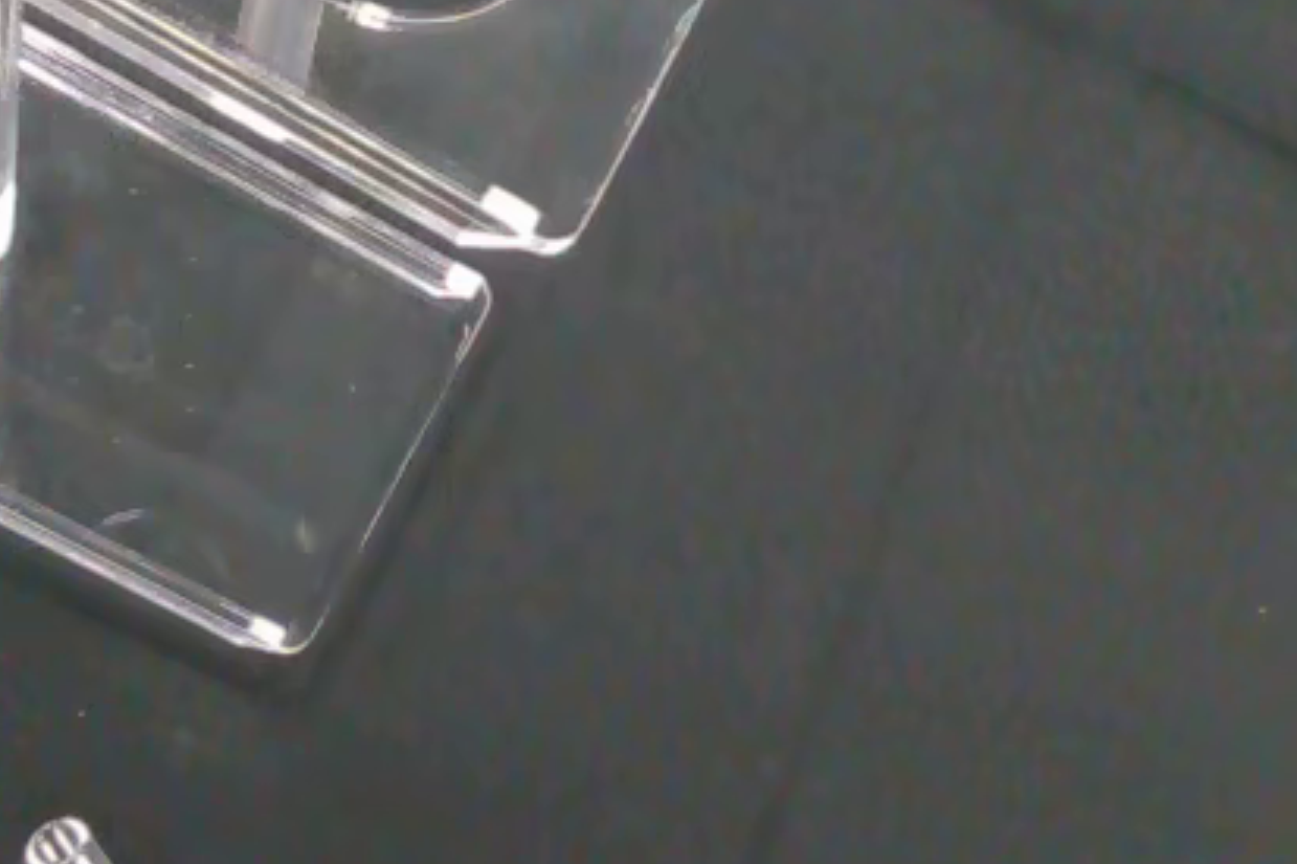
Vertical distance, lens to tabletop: 0.391m
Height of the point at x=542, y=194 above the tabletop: 0.186m
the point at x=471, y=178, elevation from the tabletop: 0.185m
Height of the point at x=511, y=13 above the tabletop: 0.183m
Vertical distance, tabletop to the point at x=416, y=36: 0.183m
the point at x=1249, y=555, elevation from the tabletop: 0.000m
